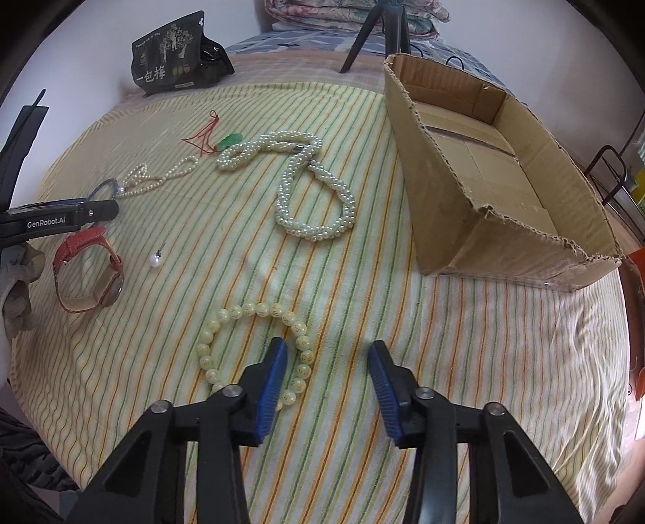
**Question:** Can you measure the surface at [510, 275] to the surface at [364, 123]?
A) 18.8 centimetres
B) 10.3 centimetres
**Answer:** A

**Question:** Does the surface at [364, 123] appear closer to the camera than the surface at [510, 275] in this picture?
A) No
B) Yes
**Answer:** A

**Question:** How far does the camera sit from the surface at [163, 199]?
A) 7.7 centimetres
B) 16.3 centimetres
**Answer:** B

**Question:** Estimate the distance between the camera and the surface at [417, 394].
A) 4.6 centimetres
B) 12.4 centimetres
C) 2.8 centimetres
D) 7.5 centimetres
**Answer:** D

